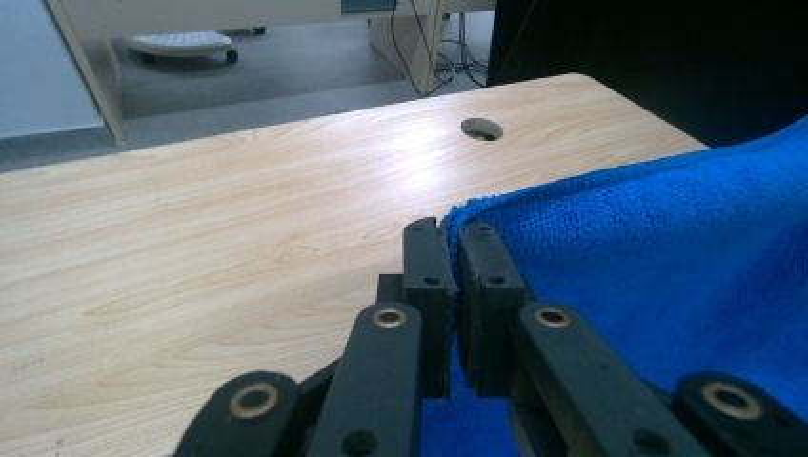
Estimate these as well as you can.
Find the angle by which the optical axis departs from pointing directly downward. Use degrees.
45
